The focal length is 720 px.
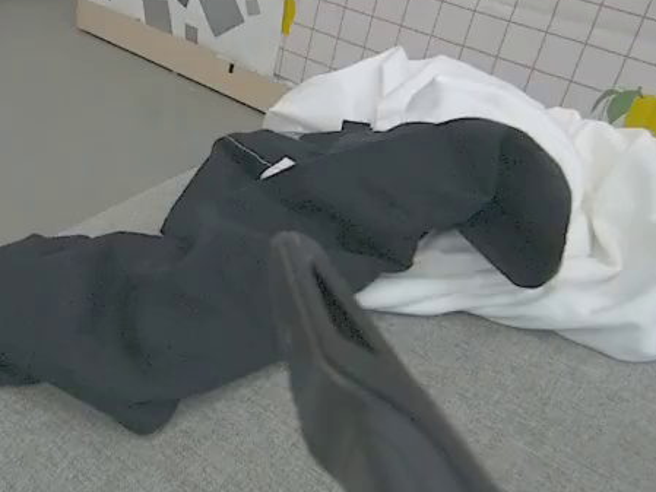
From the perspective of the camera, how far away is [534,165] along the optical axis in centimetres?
33.4

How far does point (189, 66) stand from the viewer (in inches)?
57.46

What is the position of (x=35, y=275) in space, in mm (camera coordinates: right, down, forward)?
(-116, 12, 276)

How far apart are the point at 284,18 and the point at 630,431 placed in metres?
1.111

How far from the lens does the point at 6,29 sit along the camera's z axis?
157.7 centimetres

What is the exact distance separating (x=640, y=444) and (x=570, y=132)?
17.9 centimetres

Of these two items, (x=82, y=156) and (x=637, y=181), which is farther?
(x=82, y=156)

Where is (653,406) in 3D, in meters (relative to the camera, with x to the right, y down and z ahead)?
(0.119, 0.060, 0.322)

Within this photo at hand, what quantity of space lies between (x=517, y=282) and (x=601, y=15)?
0.830 metres

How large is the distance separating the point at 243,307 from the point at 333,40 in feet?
3.415

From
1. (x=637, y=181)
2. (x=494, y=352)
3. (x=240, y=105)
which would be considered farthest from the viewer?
(x=240, y=105)

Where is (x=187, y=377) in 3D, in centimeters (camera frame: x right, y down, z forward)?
(-5.1, 4.9, 27.0)

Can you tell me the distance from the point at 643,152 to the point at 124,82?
1197mm

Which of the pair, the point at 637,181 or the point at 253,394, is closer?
the point at 253,394

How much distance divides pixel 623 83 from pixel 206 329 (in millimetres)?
927

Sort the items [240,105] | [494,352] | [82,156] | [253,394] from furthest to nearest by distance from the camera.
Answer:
[240,105]
[82,156]
[494,352]
[253,394]

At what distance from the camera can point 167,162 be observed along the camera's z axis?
1.176m

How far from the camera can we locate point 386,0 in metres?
1.190

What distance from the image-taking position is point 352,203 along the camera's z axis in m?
0.323

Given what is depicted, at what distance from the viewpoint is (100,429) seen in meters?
0.253

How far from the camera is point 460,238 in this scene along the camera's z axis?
0.346m

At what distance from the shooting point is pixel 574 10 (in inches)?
41.86

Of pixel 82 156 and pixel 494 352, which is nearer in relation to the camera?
pixel 494 352
